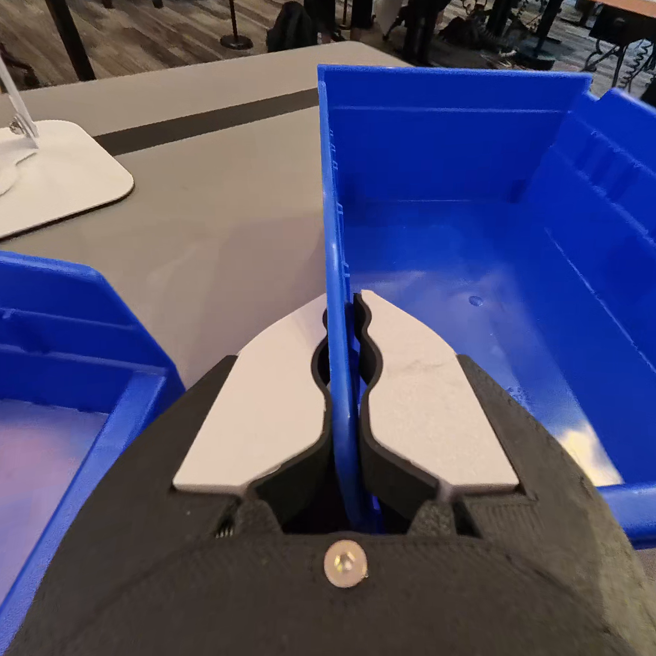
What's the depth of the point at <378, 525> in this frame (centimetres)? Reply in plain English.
The estimated depth of the point at <378, 525> from the camera is 10.0 centimetres.
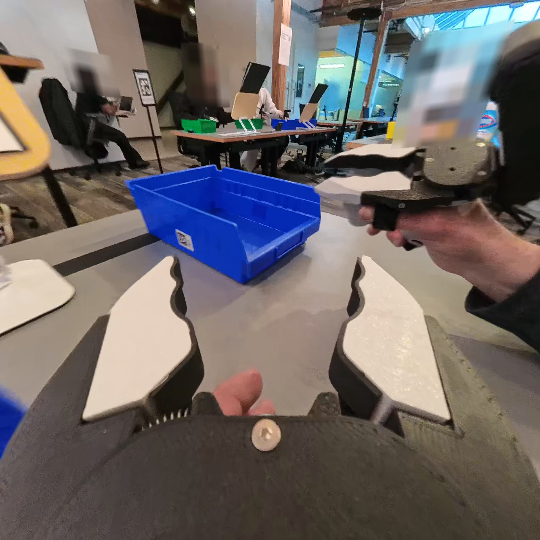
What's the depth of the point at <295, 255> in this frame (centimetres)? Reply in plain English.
The estimated depth of the point at <295, 255> from the camera is 42.6 centimetres.
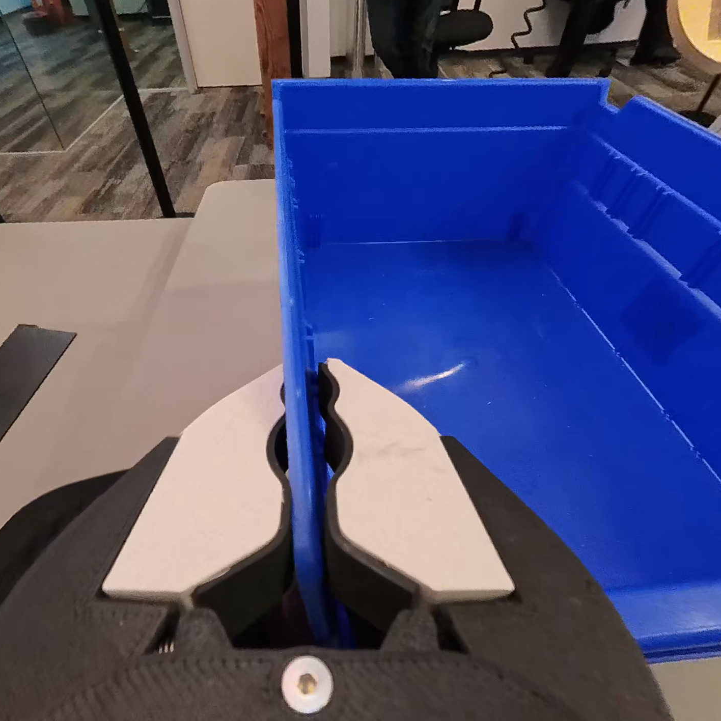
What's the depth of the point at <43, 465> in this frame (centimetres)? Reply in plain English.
The estimated depth of the point at <43, 465> from the camera is 30.4 centimetres.
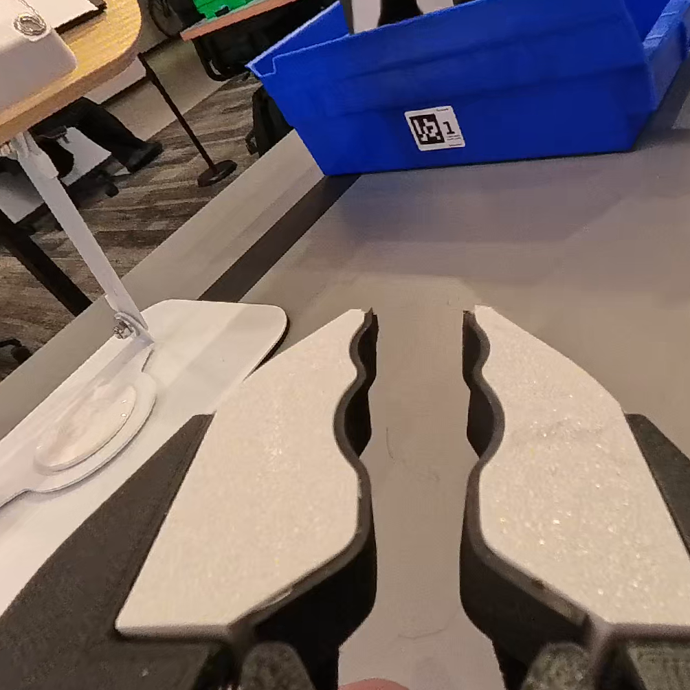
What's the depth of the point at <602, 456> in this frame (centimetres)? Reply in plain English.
The estimated depth of the point at <602, 456> from the camera is 7.9 centimetres.
